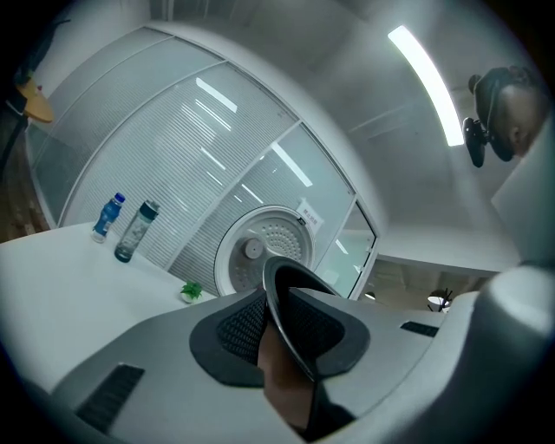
[INFO] far object the spot at (352, 274) vs the spot at (235, 177): The spot at (352, 274)
[INFO] the spot at (213, 158) / the spot at (317, 159) distance: 3.3 feet
[INFO] the spot at (213, 158) observed depth: 2.8 feet
[INFO] viewer distance to the spot at (329, 107): 4.3 feet
[INFO] the spot at (317, 159) depth from viewpoint: 4.2 feet
[INFO] real distance the spot at (352, 274) to the spot at (235, 132): 7.0 feet
[INFO] the spot at (323, 192) z-depth: 4.2 feet
[INFO] the spot at (235, 132) depth: 3.0 feet
